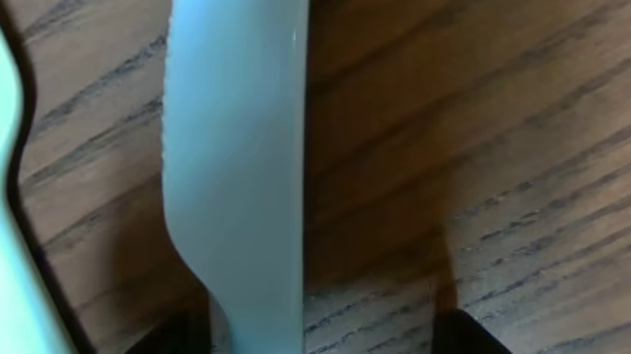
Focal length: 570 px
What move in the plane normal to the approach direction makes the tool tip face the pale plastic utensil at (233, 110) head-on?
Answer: left 11 mm / up 38 mm
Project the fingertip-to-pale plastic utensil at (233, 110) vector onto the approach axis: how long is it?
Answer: 6 mm
